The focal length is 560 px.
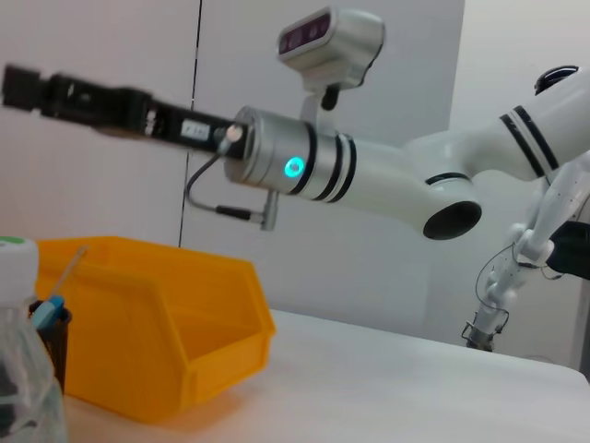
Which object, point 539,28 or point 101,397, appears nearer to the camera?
point 101,397

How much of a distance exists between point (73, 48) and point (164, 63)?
7.75 inches

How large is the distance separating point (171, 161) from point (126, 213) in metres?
0.14

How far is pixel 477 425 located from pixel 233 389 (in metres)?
0.22

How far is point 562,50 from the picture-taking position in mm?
2324

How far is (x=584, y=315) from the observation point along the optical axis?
1.92m

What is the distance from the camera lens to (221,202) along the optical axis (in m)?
0.90

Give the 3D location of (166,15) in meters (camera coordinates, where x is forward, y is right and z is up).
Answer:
(0.803, -0.174, 0.296)

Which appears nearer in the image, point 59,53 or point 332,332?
point 59,53

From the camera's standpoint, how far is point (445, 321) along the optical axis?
8.701ft

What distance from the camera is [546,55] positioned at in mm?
2348

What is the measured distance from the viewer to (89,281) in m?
0.45

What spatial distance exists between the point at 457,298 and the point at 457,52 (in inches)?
79.08

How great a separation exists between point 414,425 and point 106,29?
558 mm

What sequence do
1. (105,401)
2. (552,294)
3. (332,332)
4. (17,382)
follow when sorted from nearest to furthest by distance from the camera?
(17,382), (105,401), (332,332), (552,294)

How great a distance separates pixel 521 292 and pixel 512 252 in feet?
1.98

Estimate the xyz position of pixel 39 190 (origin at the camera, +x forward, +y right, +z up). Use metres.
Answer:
(0.610, -0.269, 0.036)

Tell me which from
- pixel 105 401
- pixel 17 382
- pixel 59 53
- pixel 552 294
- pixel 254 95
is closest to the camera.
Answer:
pixel 17 382

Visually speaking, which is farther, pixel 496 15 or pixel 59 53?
pixel 496 15

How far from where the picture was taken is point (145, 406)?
43.6 centimetres

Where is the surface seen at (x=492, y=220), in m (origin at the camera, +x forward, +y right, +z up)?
(2.587, 0.932, 0.017)

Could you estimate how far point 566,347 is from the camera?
2313 millimetres

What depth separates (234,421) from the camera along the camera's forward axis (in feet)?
1.53
